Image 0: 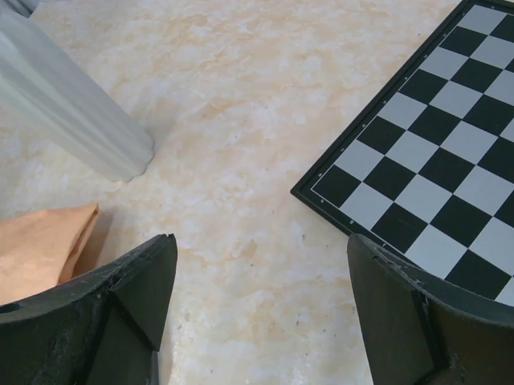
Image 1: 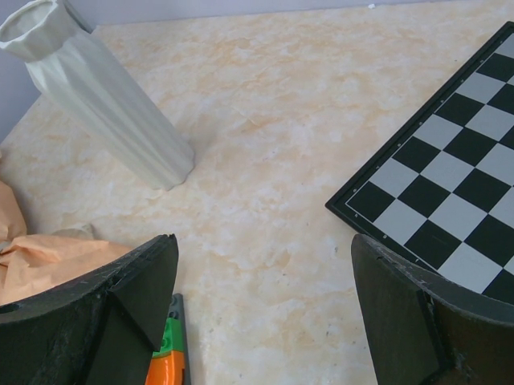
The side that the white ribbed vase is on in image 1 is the left.
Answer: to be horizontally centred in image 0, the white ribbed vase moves right.
